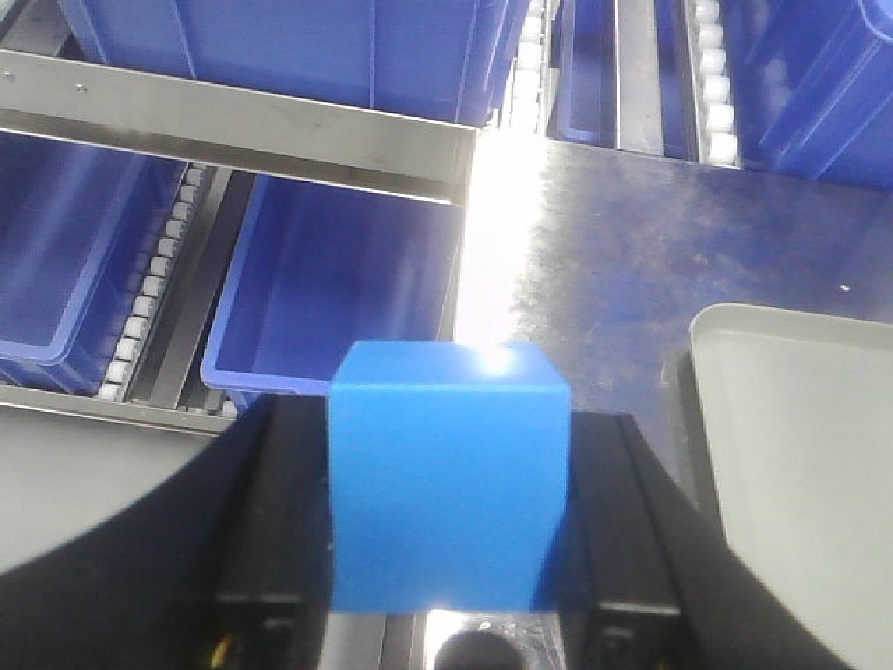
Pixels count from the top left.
the blue block seen at column 448, row 433 span across: 33 mm.
depth reading for the blue block seen at column 448, row 433: 92 mm.
